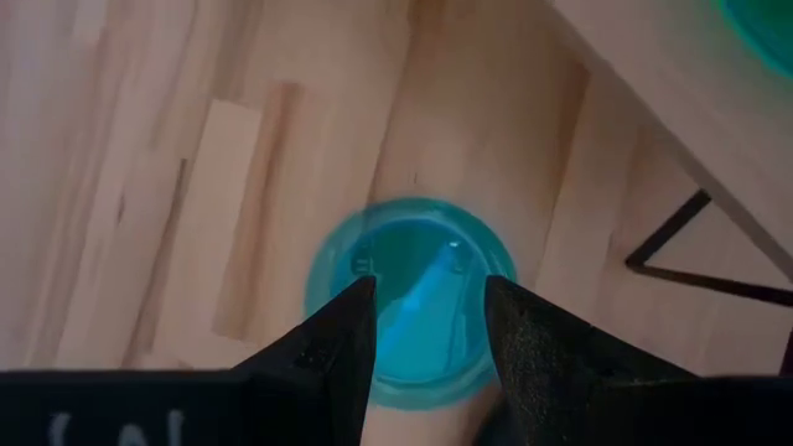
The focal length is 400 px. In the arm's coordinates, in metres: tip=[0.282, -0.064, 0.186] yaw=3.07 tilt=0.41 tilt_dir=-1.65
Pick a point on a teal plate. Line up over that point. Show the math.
Teal plate: pixel (414, 242)
Where the gripper would land: (413, 267)
Offset right in the image: about 0.001 m
Offset up in the image: about 0.019 m
Image right, in the arm's axes = (cos(yaw), sin(yaw)) = (cos(3.07), sin(3.07)) = (-0.997, 0.072)
Image up, in the arm's axes = (-sin(yaw), cos(yaw)) = (-0.072, -0.997)
Move = offset right * image right + offset up * image up = 0.001 * (-0.997, 0.072) + 0.019 * (-0.072, -0.997) = (-0.002, -0.019) m
New position = tip + move = (0.282, -0.064) + (-0.002, -0.019) = (0.280, -0.083) m
Distance to move = sqrt((-0.002)^2 + (-0.019)^2) = 0.019 m
Lined up before moving (within 0.02 m)? 0.019 < 0.02, so yes
